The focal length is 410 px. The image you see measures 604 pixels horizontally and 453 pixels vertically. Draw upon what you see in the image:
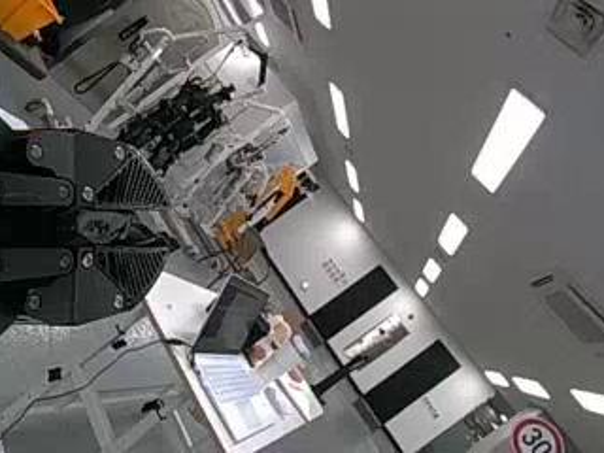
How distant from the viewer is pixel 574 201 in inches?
109.87

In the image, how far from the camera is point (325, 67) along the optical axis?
5411 mm

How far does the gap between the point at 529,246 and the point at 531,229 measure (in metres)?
0.283

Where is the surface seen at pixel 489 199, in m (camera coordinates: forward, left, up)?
(3.867, -1.766, 0.259)

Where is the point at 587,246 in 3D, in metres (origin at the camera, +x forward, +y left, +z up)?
(2.984, -2.079, -0.143)

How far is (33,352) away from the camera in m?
1.662

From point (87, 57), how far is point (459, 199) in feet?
14.181

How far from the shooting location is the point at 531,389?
6450 mm

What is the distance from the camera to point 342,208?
8767 mm

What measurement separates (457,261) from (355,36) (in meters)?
3.363

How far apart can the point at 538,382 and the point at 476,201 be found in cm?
355.5

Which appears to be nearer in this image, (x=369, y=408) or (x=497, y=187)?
(x=497, y=187)

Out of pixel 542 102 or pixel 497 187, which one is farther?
pixel 497 187

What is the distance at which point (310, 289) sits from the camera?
858.5 cm

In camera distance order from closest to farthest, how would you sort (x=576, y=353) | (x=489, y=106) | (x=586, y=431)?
1. (x=489, y=106)
2. (x=576, y=353)
3. (x=586, y=431)

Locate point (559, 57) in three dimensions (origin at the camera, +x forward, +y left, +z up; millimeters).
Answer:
(2174, -1370, 901)

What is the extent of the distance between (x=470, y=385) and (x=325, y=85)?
7016 mm

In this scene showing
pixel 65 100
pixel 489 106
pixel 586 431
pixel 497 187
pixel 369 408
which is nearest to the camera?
pixel 489 106

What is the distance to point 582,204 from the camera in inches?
108.41

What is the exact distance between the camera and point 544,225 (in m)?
3.323

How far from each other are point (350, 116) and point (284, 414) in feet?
16.435

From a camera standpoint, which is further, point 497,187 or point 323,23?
point 323,23

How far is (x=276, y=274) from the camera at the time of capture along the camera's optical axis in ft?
28.218
